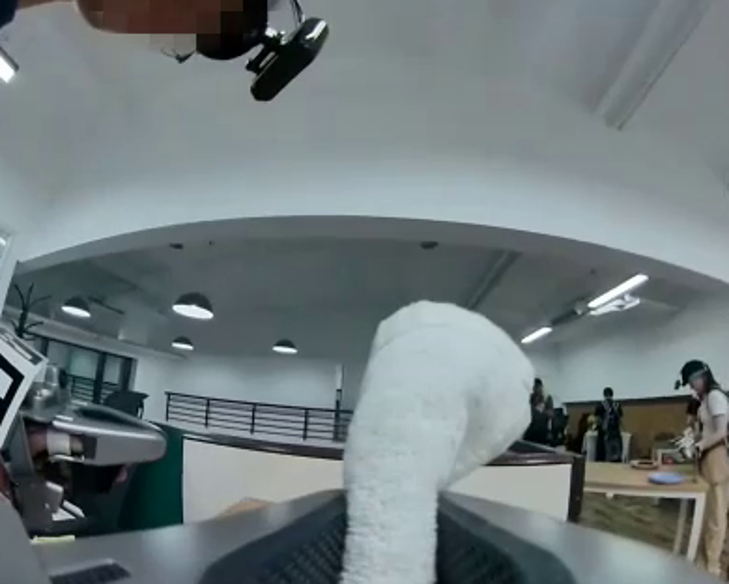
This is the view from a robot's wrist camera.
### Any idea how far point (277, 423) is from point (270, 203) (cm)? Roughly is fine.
631 cm

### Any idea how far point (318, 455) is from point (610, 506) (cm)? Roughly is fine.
388 cm

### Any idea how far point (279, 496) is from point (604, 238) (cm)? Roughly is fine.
227 cm

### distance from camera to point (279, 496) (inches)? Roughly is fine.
40 in

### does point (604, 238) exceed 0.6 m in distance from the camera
yes

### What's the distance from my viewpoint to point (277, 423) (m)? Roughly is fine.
6.44 m

